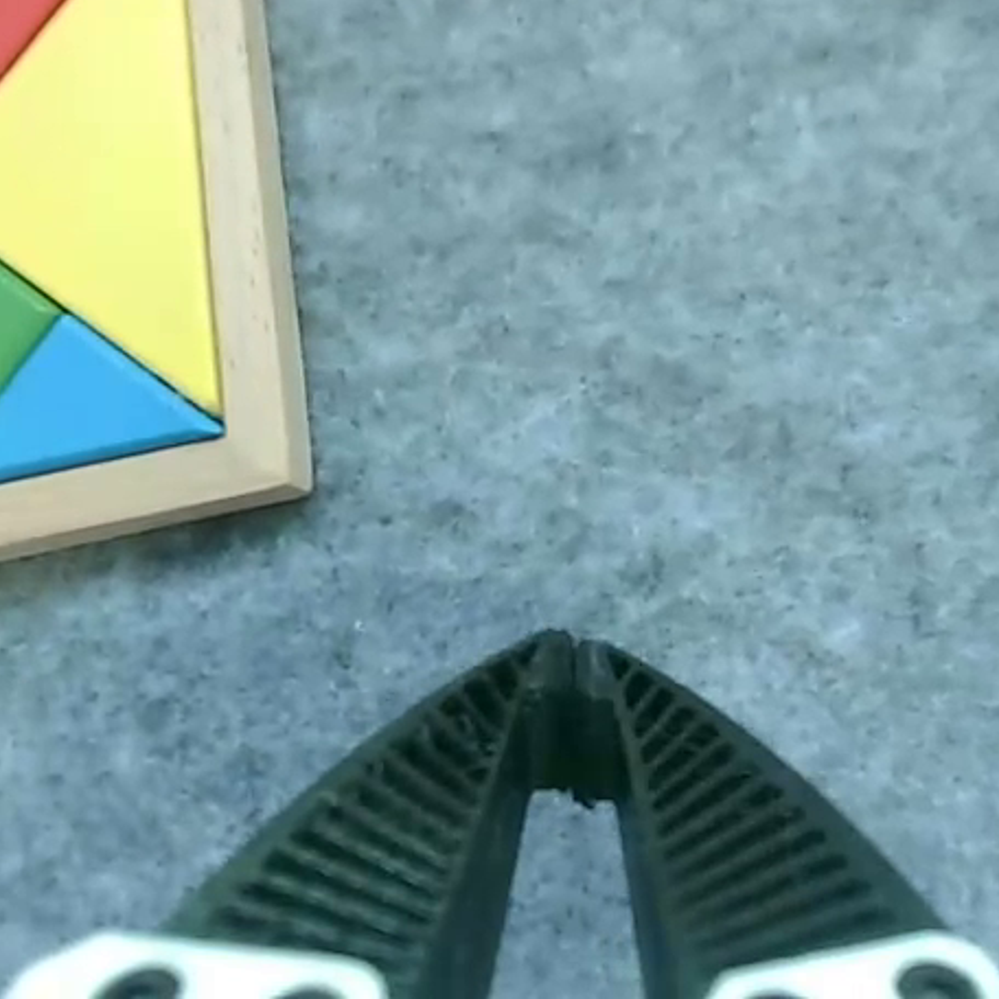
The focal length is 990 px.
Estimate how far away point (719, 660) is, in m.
0.138
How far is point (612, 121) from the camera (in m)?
0.157
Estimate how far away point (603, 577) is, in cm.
14.3
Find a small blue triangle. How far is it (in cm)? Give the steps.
Position in the image: (79, 406)
Opposite edges: (49, 332), (78, 465)
Size in pixels = sqrt((78 - 49)**2 + (465 - 332)**2) = 136 px
Real size ~ 2.2 cm
Distance = focal length * real size / size in pixels = 990 * 2.2 / 136 = 16.0 cm
